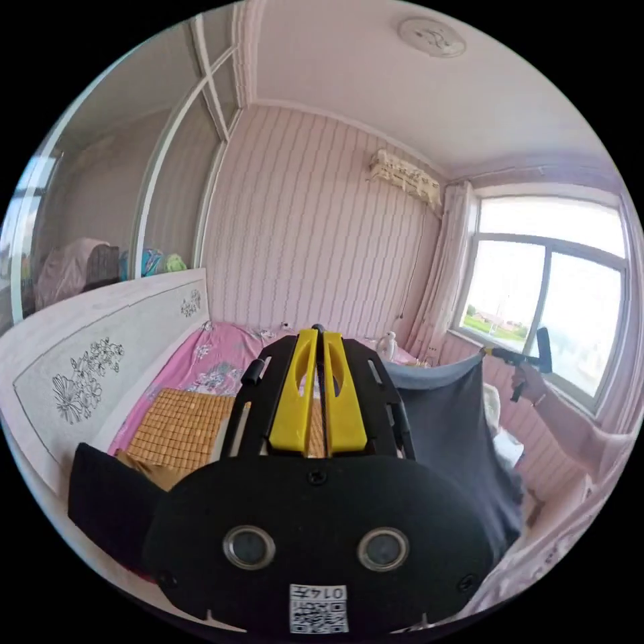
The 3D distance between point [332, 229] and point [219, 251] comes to 1153 millimetres.
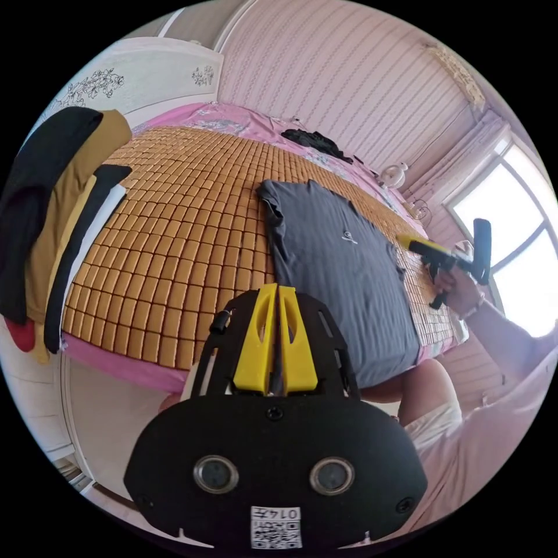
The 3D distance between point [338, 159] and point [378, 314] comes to 1320 millimetres.
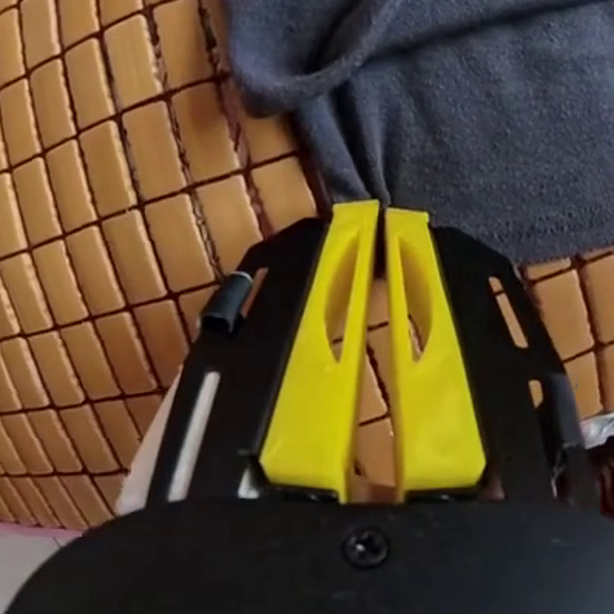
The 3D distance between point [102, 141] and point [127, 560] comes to 194 millimetres.
